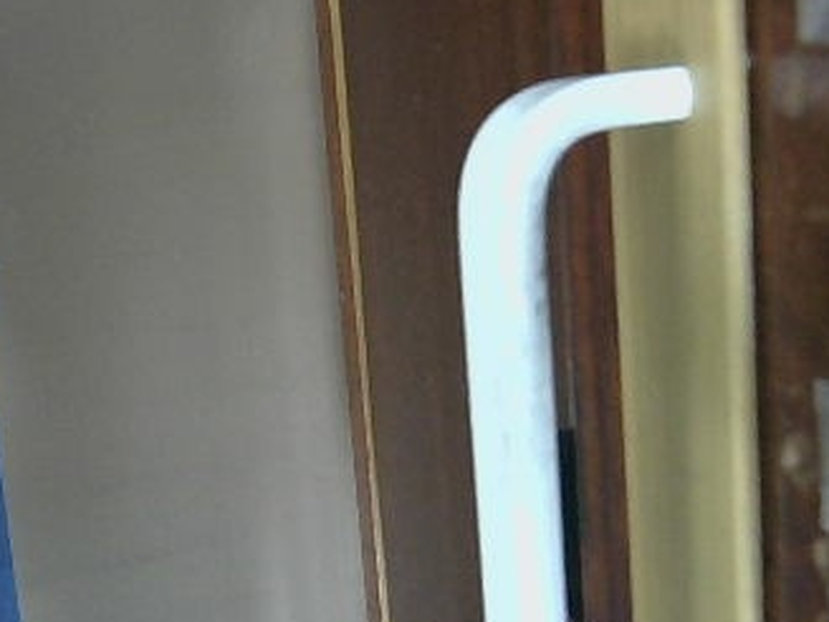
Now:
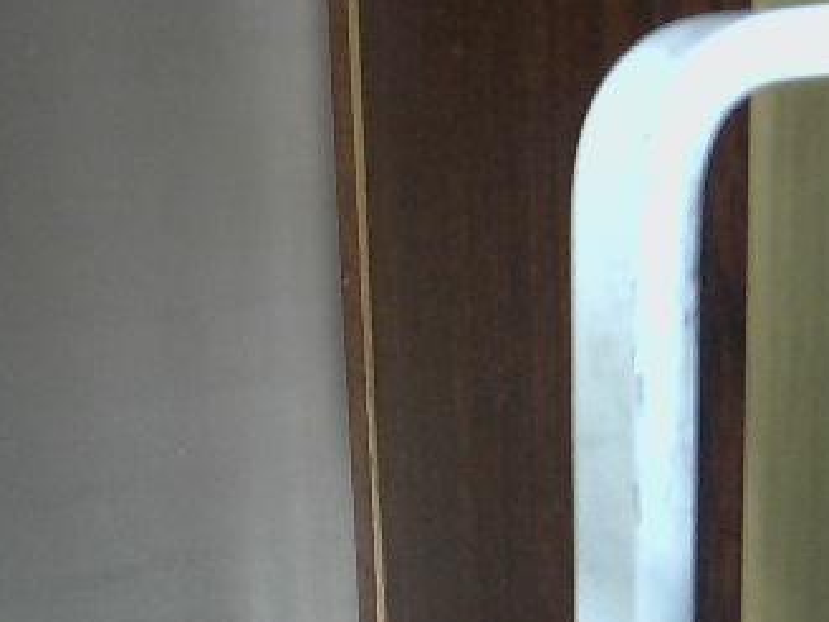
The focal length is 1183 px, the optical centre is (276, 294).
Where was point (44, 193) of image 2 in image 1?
[80, 227]
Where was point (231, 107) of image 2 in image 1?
[238, 149]
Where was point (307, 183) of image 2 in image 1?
[307, 212]
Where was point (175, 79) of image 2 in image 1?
[190, 127]
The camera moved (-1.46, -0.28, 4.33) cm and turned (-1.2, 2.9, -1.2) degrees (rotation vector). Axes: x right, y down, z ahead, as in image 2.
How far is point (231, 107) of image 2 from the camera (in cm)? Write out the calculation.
Match in image 1: (238, 149)
Lens distortion: small
With the camera's turn undone = (238, 149) rotated by (1.2, -2.9, 1.2) degrees = (181, 122)
Disparity in x = 181 − 231 = -50 px
Pixels from centre = 181 − 276 = -95 px
Depth = (focal length × move right − pixels from centre × move ahead) ÷ disparity = (1183 × (-1.46) − (-95) × 4.33) ÷ (-50) = (-1727.18 − (-411.35)) ÷ (-50) = -1315.83 ÷ (-50) = 26.3 cm
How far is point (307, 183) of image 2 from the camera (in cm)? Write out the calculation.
Match in image 1: (307, 212)
Lens distortion: small
With the camera's turn undone = (307, 212) rotated by (1.2, -2.9, 1.2) degrees = (249, 187)
Disparity in x = 249 − 307 = -58 px
Pixels from centre = 249 − 276 = -27 px
Depth = (focal length × move right − pixels from centre × move ahead) ÷ disparity = (1183 × (-1.46) − (-27) × 4.33) ÷ (-58) = (-1727.18 − (-116.91)) ÷ (-58) = -1610.27 ÷ (-58) = 27.8 cm
